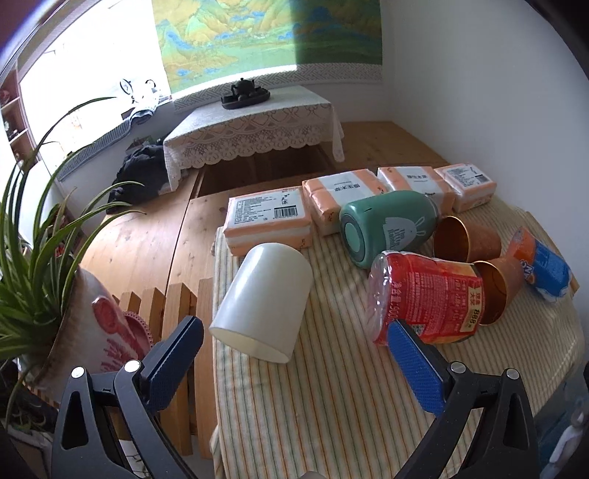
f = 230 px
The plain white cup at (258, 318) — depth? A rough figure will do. 6 in.
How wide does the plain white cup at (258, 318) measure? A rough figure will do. 3 in.
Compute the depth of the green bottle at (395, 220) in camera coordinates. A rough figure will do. 8 in.
